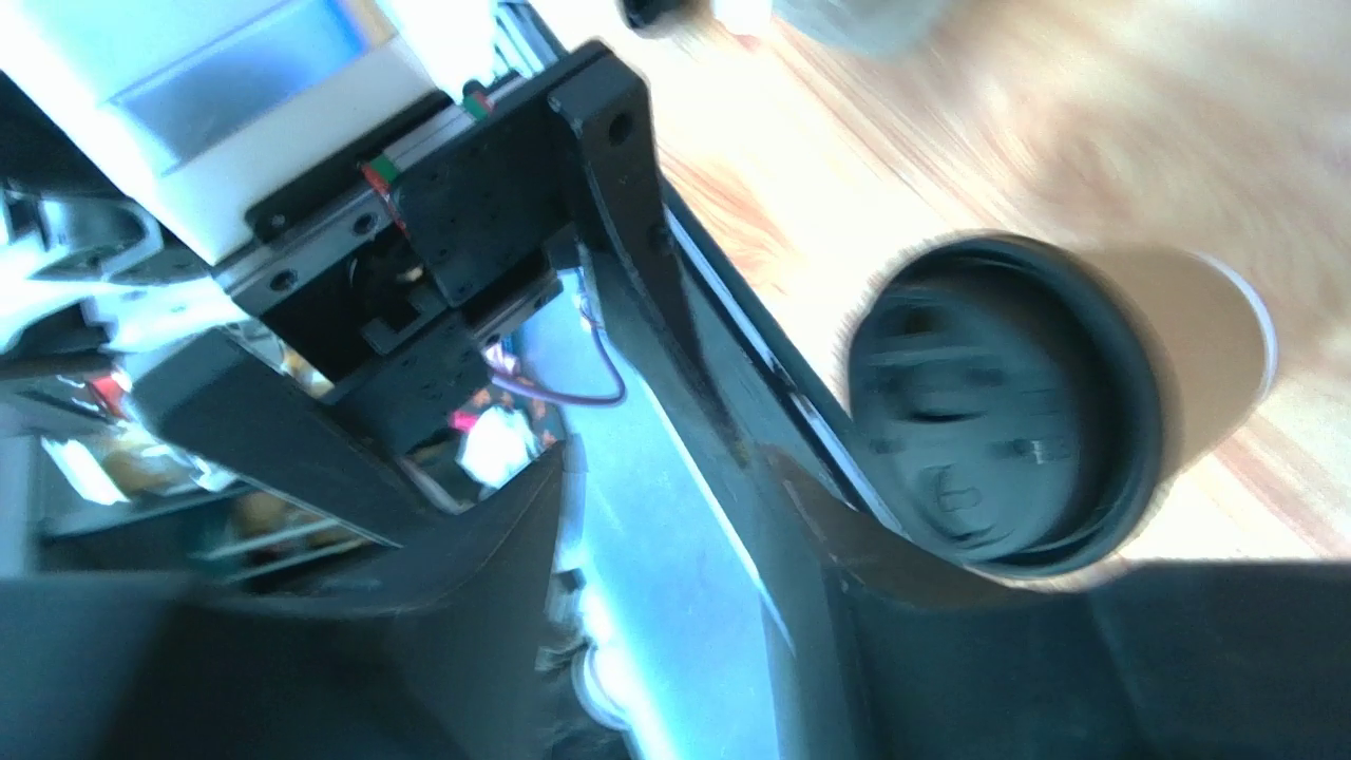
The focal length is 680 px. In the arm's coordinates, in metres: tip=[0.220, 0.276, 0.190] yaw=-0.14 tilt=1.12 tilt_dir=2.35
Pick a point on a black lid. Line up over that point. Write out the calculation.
Black lid: pixel (1001, 376)
Where the gripper would land: (887, 399)
Error right in the image ~ 0.030 m
Error up in the image ~ 0.014 m
Image right, in the arm's axes = (cos(yaw), sin(yaw)) = (cos(-0.14), sin(-0.14)) = (0.990, -0.140)
Image up, in the arm's axes = (-sin(yaw), cos(yaw)) = (0.140, 0.990)
Move = error right * image right + error up * image up = 0.030 * (0.990, -0.140) + 0.014 * (0.140, 0.990) = (0.032, 0.010) m
Target = tip + move = (0.220, 0.276) + (0.032, 0.010) = (0.252, 0.286) m
Distance to move = sqrt(0.032**2 + 0.010**2) = 0.034 m
Lined up to begin with (within 0.02 m)? 0.034 >= 0.02, so no
